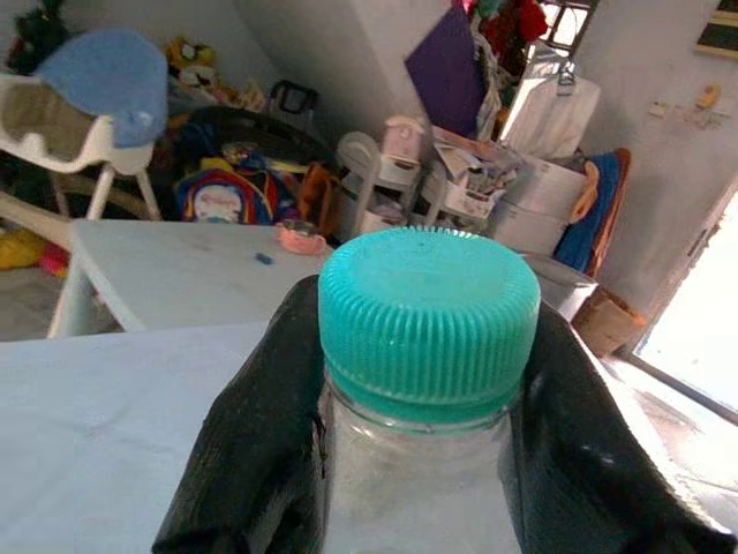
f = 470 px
The photo places the teal cap at (428, 315) at a depth of 6.0 cm.
The photo places the point at (141, 402) at a depth of 28.8 cm.
The photo places the point at (413, 457) at a depth of 6.8 cm.
The photo places the point at (142, 248) at a depth of 103.9 cm.
The photo places the point at (520, 343) at a depth of 6.4 cm.
The photo places the point at (491, 419) at a depth of 6.7 cm.
